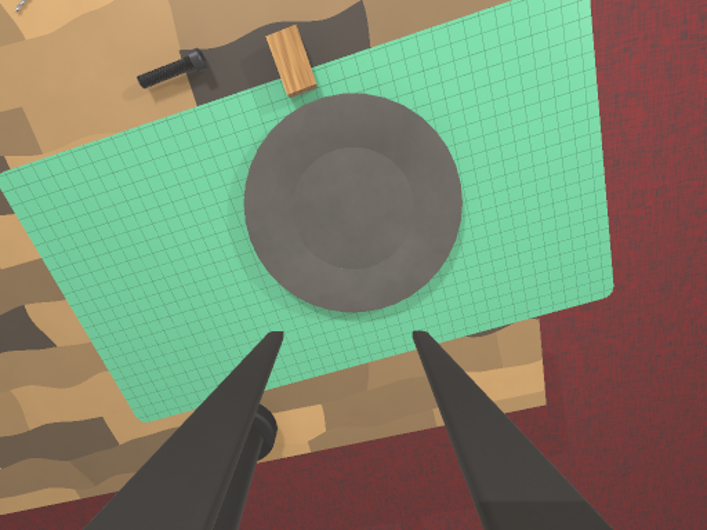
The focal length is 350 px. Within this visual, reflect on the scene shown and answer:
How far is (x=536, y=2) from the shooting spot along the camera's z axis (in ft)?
1.097

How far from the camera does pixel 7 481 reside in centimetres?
49.5

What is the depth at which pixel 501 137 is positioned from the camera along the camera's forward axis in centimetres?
37.0

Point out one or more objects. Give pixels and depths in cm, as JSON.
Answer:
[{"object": "bolt", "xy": [174, 69], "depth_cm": 33.4}, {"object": "block", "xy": [292, 61], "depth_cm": 32.8}, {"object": "plate", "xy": [352, 202], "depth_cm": 38.4}]

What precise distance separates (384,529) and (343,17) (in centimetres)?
218.2

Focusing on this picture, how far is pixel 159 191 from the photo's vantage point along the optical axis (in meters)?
0.380

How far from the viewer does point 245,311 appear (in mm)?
424

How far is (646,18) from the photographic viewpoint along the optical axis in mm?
1143

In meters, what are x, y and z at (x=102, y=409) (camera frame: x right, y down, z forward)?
(-0.334, 0.192, 0.463)

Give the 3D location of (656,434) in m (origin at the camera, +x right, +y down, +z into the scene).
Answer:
(1.438, 0.802, 1.649)

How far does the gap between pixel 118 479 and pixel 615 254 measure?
65.87 inches

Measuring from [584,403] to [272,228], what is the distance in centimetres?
179.7

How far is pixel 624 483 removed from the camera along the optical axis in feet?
5.699

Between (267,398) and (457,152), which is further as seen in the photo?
(267,398)

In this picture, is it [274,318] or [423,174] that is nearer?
[423,174]

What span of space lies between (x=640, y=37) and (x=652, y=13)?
75mm

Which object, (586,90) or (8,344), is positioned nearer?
(586,90)

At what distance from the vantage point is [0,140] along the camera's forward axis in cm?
36.3
